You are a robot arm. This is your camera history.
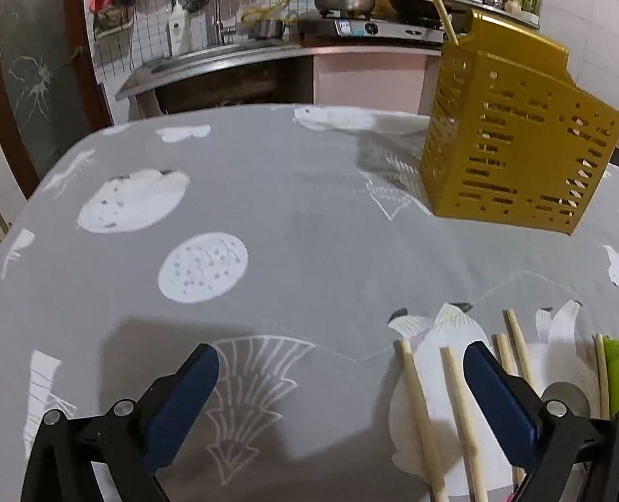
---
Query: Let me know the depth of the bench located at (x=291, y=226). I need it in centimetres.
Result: 20.6
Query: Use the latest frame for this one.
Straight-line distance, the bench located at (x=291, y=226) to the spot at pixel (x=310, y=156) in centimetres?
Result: 9.4
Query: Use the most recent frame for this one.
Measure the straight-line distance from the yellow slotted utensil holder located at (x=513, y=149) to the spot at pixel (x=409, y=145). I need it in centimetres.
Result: 13.2
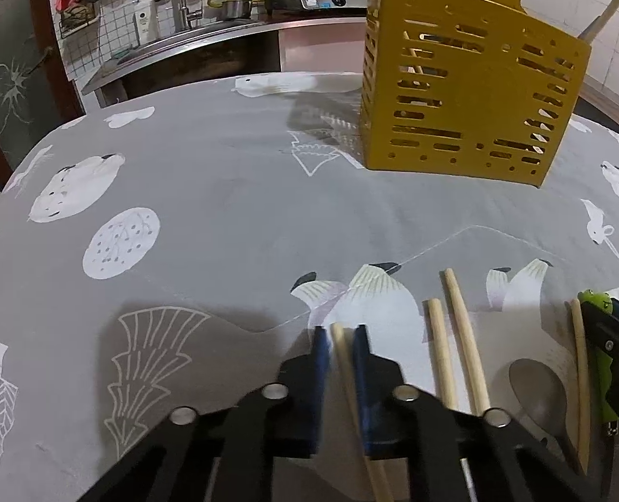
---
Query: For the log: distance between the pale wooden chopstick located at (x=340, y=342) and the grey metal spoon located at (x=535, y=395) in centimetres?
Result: 9.6
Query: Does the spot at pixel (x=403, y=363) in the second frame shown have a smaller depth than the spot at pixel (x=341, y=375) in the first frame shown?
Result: yep
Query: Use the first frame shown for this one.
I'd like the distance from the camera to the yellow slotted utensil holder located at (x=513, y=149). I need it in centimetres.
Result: 16.3
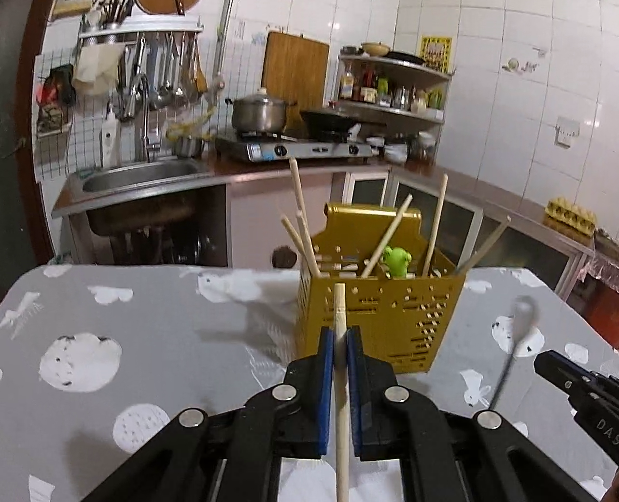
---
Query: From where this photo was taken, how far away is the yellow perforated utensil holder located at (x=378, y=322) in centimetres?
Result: 26.4
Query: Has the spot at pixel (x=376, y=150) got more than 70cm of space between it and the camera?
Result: yep
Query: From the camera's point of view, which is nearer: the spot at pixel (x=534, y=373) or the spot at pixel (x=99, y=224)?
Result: spot at pixel (x=534, y=373)
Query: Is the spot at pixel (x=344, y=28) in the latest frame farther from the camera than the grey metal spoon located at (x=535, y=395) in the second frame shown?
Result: yep
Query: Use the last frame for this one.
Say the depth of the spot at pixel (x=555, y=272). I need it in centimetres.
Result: 95.0
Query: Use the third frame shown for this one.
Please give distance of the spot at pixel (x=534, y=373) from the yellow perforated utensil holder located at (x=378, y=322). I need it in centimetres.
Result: 25.6
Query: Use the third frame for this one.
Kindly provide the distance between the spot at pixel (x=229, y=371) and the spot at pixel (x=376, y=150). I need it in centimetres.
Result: 173.2
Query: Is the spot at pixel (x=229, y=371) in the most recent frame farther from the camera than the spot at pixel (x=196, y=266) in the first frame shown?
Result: yep
